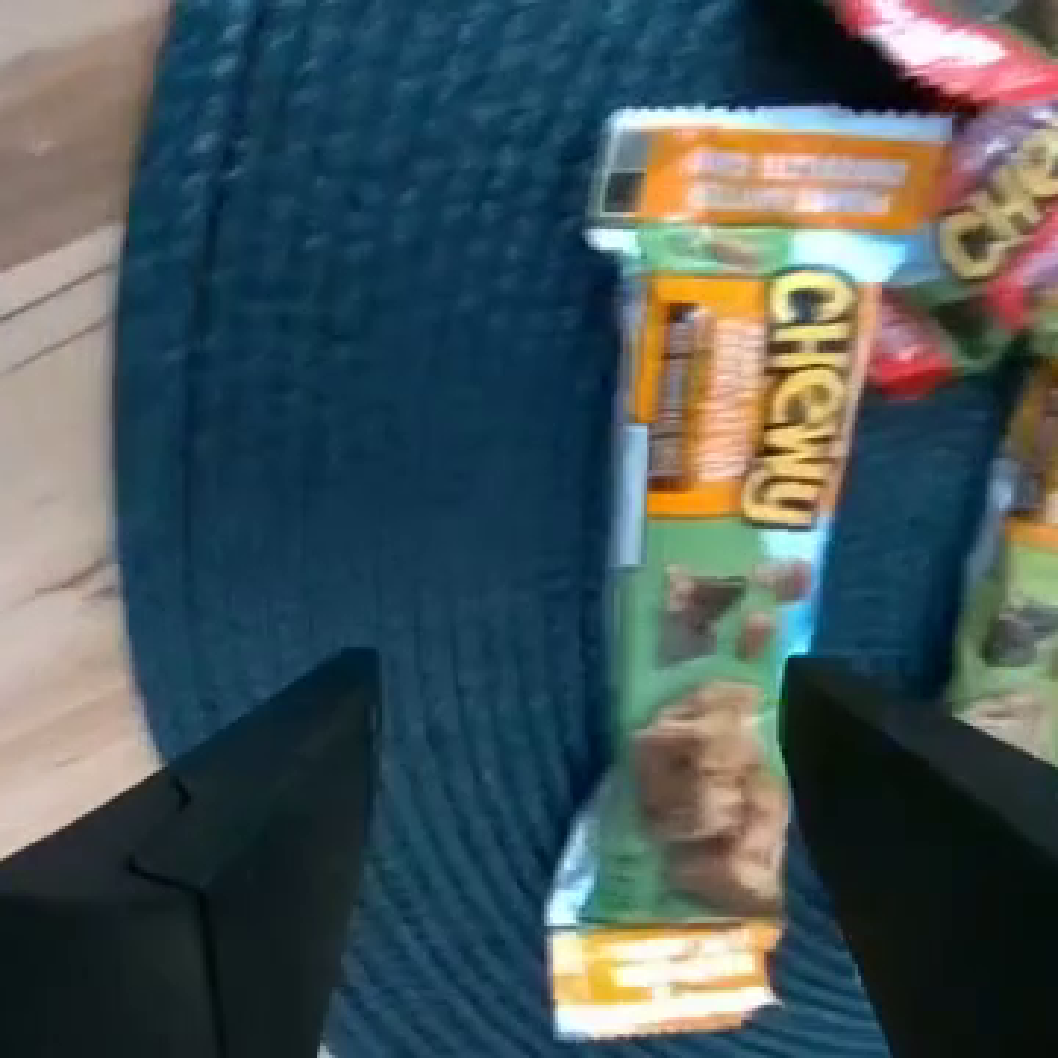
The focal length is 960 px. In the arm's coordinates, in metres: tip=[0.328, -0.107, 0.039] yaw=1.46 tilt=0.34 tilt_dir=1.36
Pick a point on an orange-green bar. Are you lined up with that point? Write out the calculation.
Orange-green bar: pixel (721, 574)
Spot straight below the gripper: (495, 575)
Error right in the image ~ 0.029 m
Error up in the image ~ 0.003 m
Image right, in the arm's axes = (cos(yaw), sin(yaw)) = (cos(1.46), sin(1.46)) = (0.111, 0.994)
Image up, in the arm's axes = (-sin(yaw), cos(yaw)) = (-0.994, 0.111)
Move = error right * image right + error up * image up = 0.029 * (0.111, 0.994) + 0.003 * (-0.994, 0.111) = (0.000, 0.029) m
Goal = tip + move = (0.328, -0.107) + (0.000, 0.029) = (0.328, -0.078) m
Distance to move = sqrt(0.000**2 + 0.029**2) = 0.029 m
Lined up (within 0.02 m)? 0.029 >= 0.02, so no
